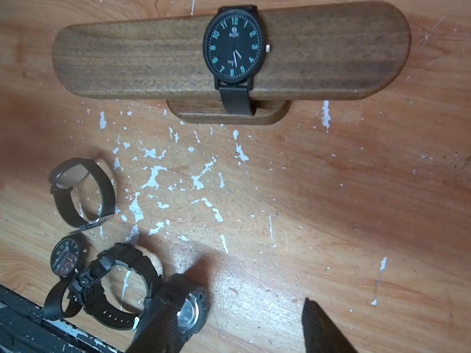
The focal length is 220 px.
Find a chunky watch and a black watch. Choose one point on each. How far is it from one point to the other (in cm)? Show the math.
Chunky watch: pixel (190, 314), depth ~ 20.5 cm
Black watch: pixel (235, 47), depth ~ 13.5 cm
Gap in the image plane ~ 19.6 cm
Depth gap = 20.5 - 13.5 = 7.0 cm
Straight-line distance = sqrt(gap in the image plane**2 + depth gap**2) = sqrt(19.6**2 + 7.0**2) = 20.8 cm
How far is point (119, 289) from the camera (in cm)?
24.9
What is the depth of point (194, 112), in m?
0.216
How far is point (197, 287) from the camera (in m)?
0.206
